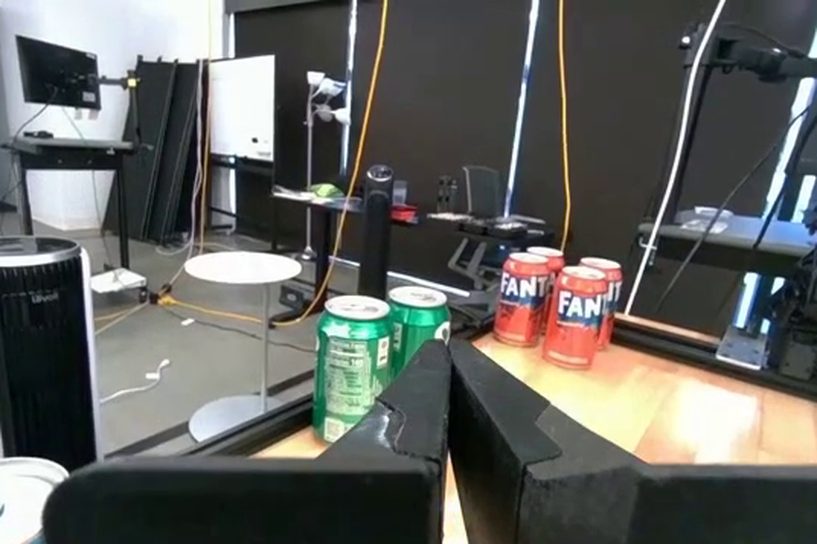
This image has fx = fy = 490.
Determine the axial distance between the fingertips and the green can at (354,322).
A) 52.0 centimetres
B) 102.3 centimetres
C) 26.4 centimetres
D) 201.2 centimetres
C
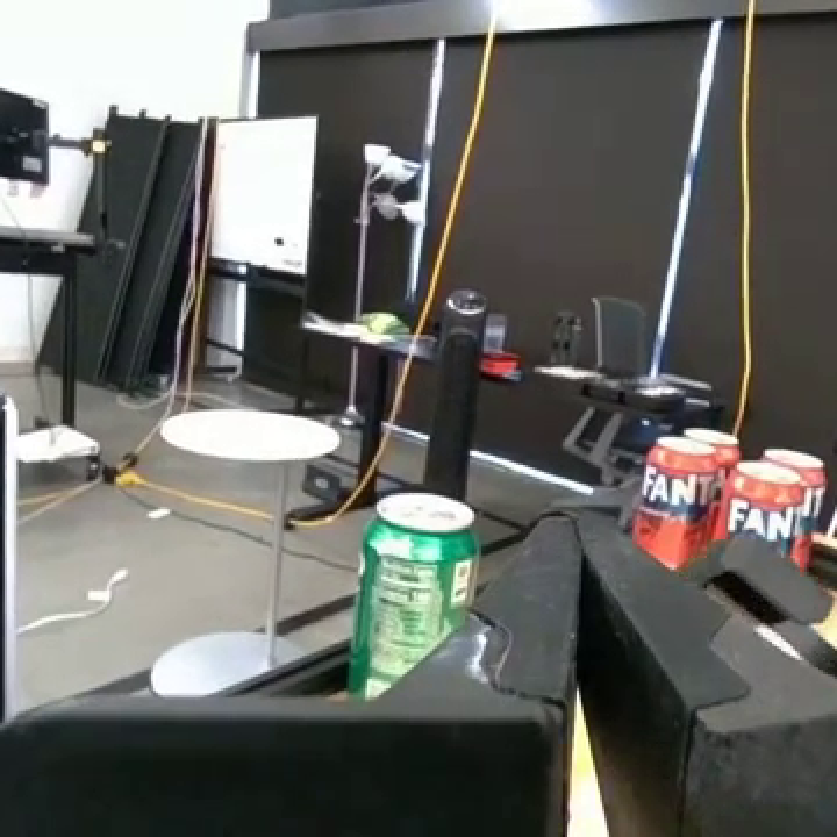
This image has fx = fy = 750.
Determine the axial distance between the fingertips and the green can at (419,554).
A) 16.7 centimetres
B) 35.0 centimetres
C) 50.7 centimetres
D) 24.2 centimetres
D
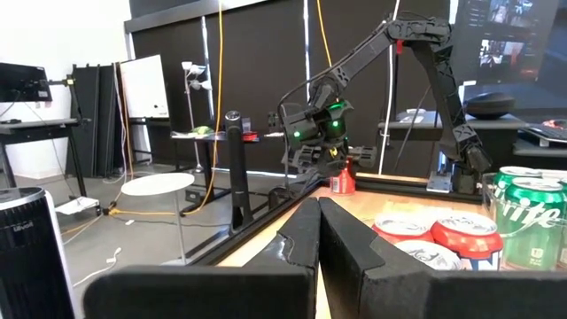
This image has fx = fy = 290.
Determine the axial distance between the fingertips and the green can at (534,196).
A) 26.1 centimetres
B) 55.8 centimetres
A
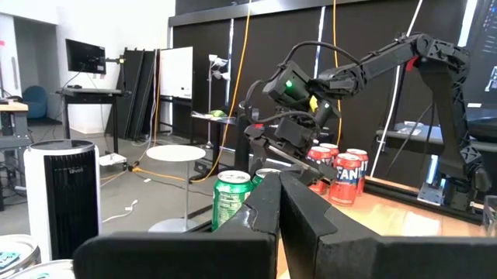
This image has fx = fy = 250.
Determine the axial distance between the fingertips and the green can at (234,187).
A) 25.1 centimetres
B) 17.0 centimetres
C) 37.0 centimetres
A
